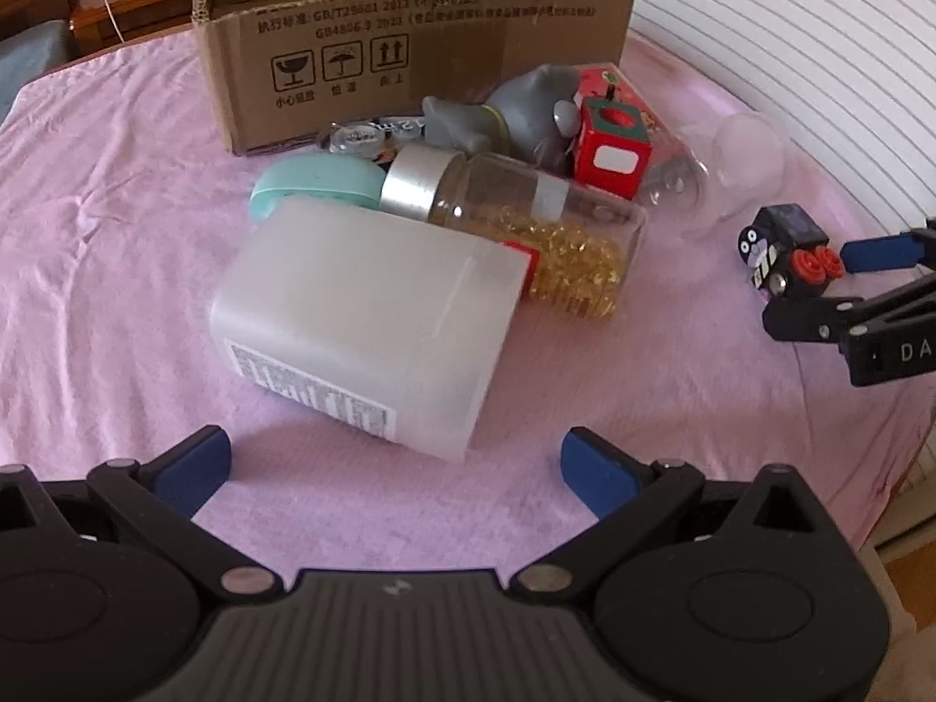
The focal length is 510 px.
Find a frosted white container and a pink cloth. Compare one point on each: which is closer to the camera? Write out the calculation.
Frosted white container: pixel (377, 319), depth ≈ 13.0 cm
Pink cloth: pixel (72, 353), depth ≈ 16.7 cm
Compare the depths: 13.0 < 16.7
Closer: frosted white container
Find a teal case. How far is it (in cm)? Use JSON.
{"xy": [328, 176], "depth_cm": 19.5}
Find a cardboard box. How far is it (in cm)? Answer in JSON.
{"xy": [355, 23], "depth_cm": 20.4}
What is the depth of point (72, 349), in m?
0.168
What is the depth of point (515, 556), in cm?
12.8
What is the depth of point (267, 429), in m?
0.153
